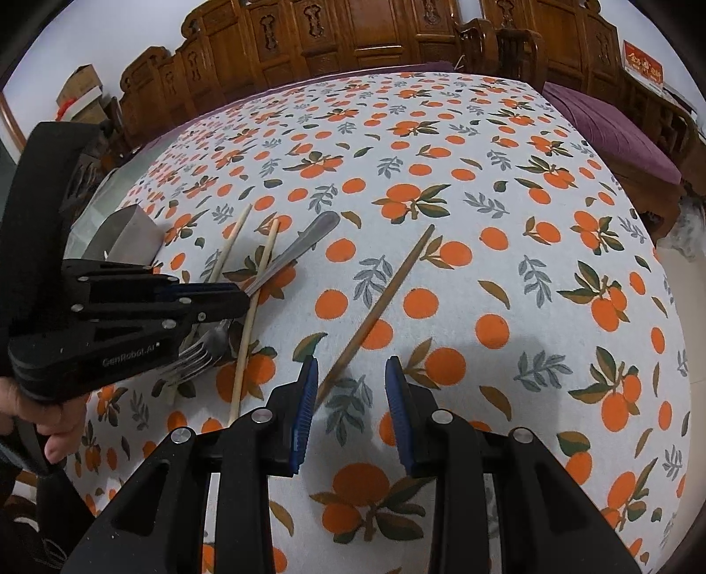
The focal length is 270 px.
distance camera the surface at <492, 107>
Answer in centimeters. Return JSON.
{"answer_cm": 27.9}
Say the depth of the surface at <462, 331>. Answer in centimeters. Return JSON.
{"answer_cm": 14.3}
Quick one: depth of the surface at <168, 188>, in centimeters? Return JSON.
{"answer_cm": 34.1}
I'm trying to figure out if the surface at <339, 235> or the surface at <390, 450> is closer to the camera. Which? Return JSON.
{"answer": "surface at <390, 450>"}
